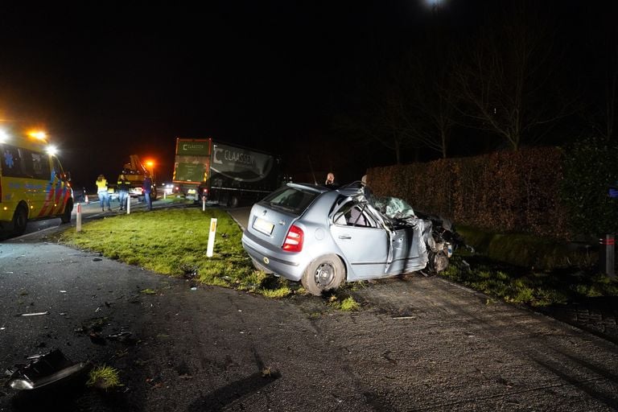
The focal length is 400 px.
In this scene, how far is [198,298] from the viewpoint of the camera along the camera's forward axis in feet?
17.7

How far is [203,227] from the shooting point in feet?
40.1

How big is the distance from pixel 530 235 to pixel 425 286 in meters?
3.66

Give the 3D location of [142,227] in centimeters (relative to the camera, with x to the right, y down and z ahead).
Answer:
(-488, 62, 1177)

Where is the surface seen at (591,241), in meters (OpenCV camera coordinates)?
(5.40, 0.67, 7.68)

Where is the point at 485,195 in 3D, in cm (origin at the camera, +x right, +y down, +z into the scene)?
(436, -27, 993)

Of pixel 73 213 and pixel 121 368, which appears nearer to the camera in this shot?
pixel 121 368

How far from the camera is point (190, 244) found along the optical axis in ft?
30.5

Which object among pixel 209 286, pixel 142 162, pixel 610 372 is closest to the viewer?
pixel 610 372

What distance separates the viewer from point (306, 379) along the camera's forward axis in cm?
339

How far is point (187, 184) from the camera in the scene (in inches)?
795

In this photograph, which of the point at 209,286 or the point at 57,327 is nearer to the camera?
the point at 57,327

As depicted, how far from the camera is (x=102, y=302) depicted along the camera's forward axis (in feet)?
16.5

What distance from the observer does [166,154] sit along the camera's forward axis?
215 ft

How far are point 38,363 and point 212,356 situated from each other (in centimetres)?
137

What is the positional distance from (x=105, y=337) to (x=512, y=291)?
5.53 m

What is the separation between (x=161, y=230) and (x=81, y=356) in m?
7.97

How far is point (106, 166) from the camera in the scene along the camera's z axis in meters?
57.3

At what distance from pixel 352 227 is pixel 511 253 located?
4676mm

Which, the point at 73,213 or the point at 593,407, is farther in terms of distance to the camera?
the point at 73,213

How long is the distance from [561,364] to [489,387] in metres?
0.98

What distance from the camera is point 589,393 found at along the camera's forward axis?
3.28m

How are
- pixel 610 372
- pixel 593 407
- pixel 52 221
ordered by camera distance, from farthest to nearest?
1. pixel 52 221
2. pixel 610 372
3. pixel 593 407
